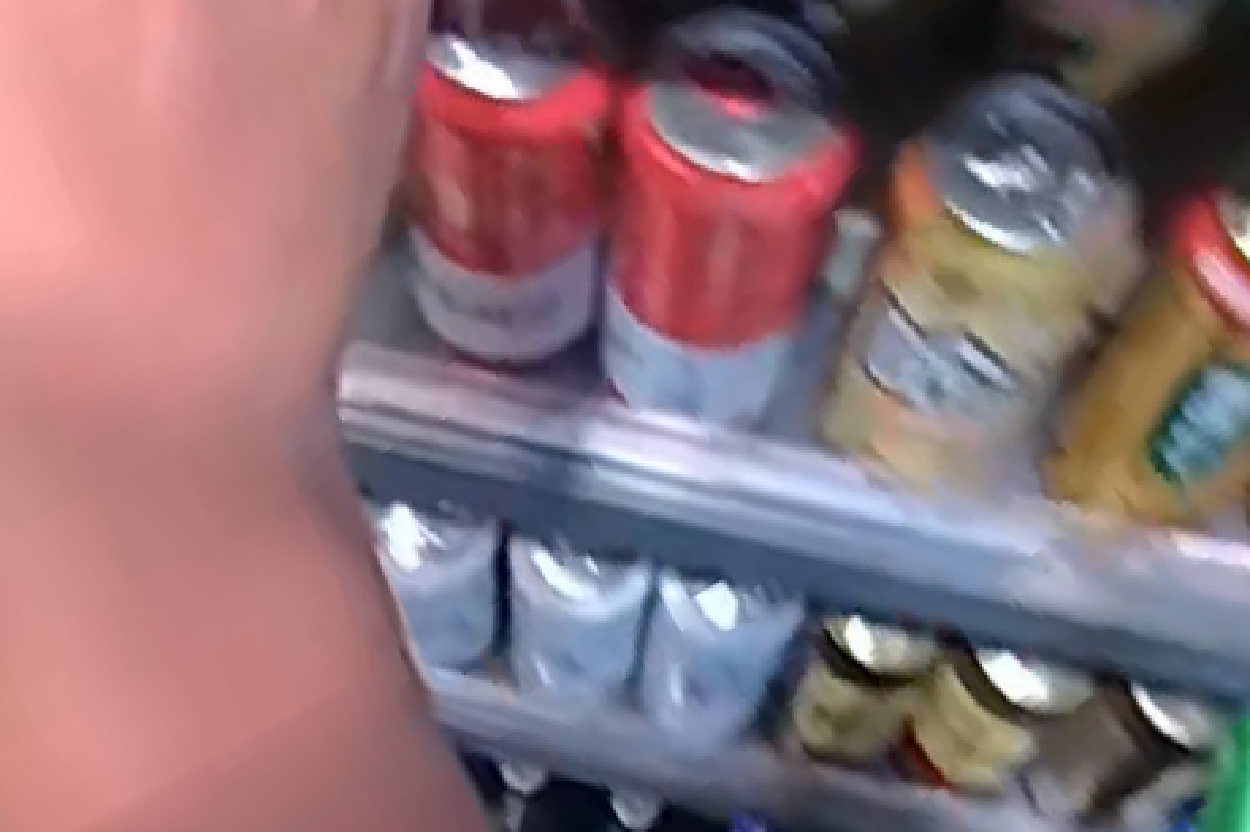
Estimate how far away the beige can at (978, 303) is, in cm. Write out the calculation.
Endpoints: (1042, 77), (922, 487)
Real size ≈ 12.8 cm
Apparent size = √((1042 − 922)² + (487 − 77)²) = 427 px
Focal length ≈ 1790 px
Distance = focal length × real size / apparent size = 1790 × 12.8 / 427 = 53.7 cm
